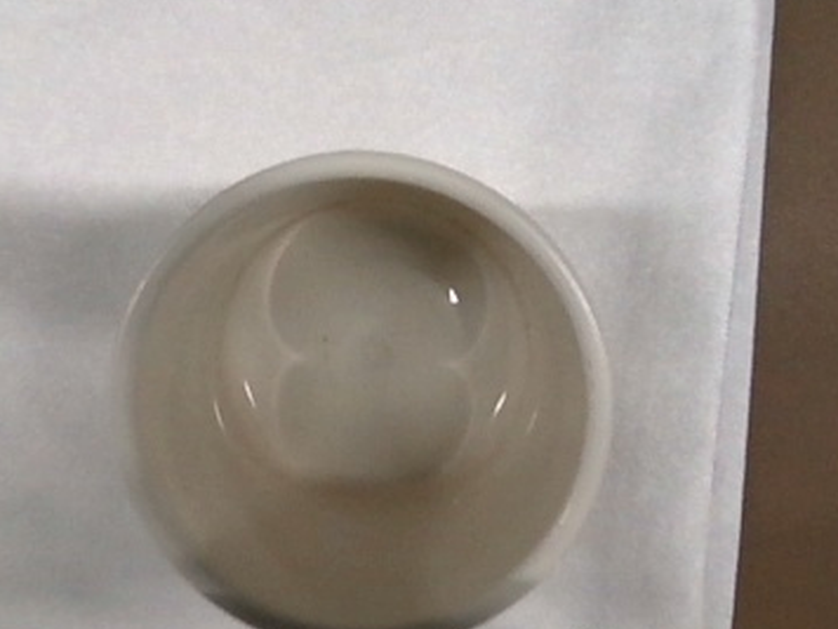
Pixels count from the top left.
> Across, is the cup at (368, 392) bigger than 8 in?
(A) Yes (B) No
B
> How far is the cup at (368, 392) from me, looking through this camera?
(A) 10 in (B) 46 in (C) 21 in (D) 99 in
A
